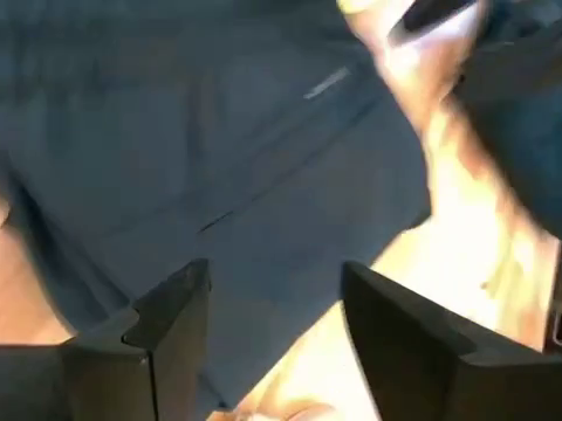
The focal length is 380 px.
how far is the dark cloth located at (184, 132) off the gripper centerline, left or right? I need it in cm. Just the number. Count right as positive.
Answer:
-3.4
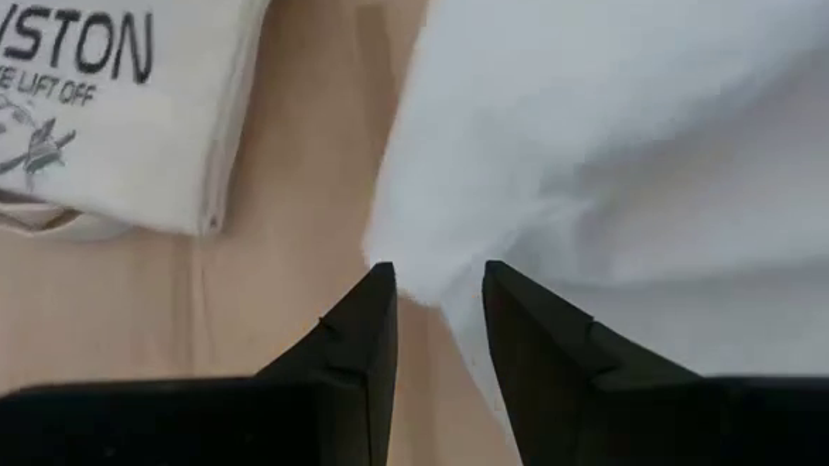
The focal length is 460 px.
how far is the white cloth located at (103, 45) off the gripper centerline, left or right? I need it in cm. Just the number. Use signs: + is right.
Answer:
-15.4
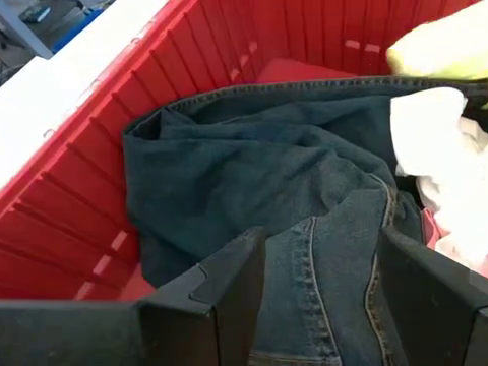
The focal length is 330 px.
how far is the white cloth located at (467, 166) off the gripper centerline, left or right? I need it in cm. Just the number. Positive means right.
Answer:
16.9
